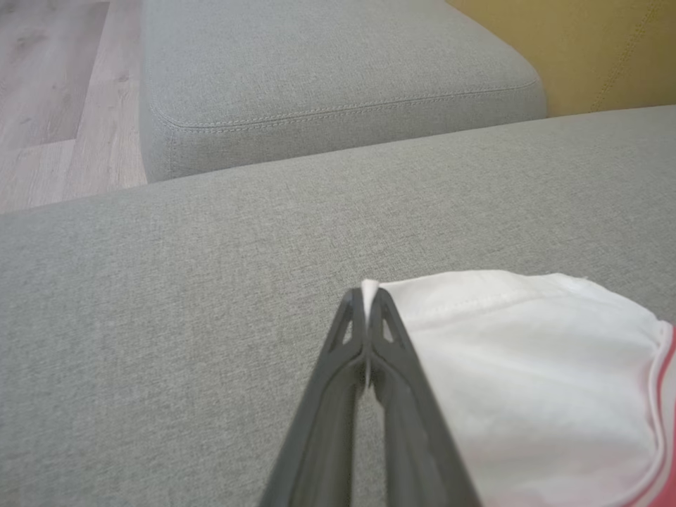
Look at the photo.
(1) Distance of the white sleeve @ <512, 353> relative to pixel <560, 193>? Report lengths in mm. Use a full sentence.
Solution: The white sleeve @ <512, 353> lies at a distance from pixel <560, 193> of about 155mm.
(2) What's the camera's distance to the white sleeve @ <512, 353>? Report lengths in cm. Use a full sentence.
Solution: From the lens, the white sleeve @ <512, 353> is about 13.8cm away.
